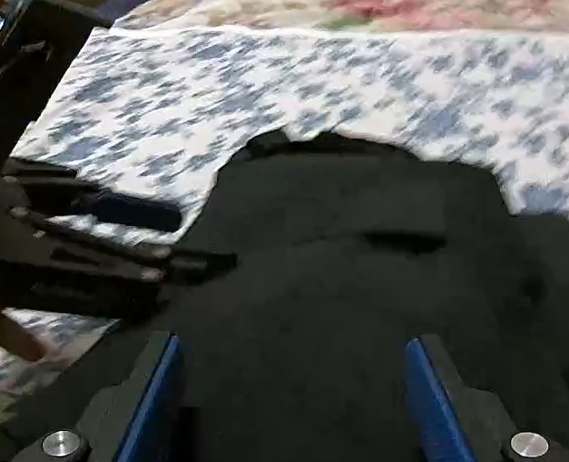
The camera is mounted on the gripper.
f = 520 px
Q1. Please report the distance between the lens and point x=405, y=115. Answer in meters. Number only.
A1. 0.484

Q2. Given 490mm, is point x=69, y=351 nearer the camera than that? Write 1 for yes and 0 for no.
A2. 1

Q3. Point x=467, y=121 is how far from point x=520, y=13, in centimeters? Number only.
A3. 52.9

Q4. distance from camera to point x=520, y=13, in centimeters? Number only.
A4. 81.9

